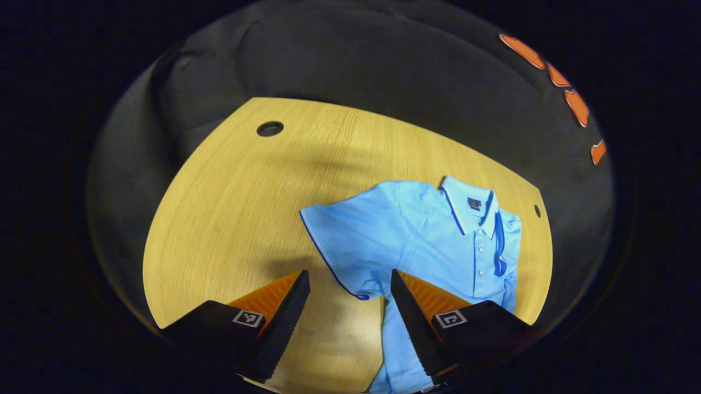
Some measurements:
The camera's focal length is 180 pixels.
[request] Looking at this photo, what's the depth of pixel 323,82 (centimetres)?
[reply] 30.3 centimetres
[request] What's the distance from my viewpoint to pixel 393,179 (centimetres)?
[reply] 28.6 centimetres
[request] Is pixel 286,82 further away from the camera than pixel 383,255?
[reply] Yes
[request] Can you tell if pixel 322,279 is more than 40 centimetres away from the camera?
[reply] No
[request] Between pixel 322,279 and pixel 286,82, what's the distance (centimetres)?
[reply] 46.2 centimetres
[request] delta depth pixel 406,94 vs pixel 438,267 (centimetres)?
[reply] 8.4 centimetres
